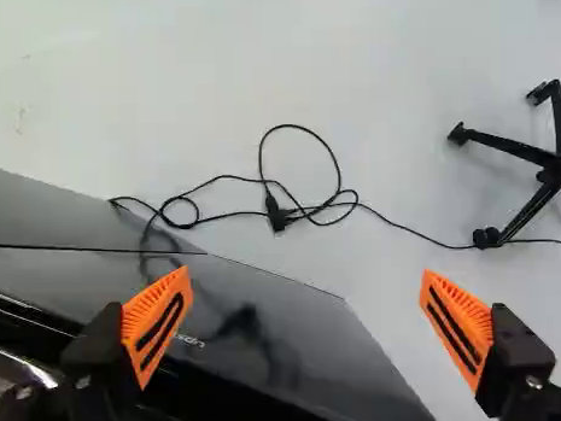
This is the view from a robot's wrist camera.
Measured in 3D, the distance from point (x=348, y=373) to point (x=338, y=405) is 79 millimeters.
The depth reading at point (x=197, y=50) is 1142 millimeters.
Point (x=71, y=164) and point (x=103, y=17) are 615 millimeters apart.
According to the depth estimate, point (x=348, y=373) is 268 millimeters from the camera.
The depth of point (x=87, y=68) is 1170 millimeters.
